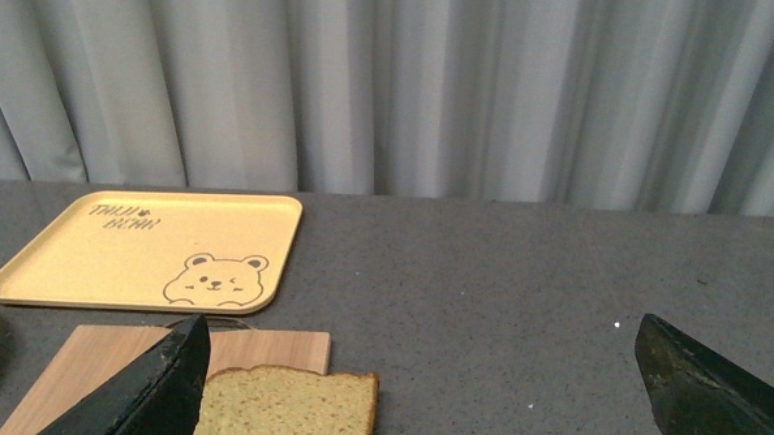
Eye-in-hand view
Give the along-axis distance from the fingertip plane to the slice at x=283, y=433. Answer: 163 millimeters
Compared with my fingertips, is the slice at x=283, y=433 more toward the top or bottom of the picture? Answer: bottom
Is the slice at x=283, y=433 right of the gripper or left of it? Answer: left
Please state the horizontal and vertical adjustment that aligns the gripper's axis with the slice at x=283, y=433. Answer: 70 millimeters left, 251 millimeters down
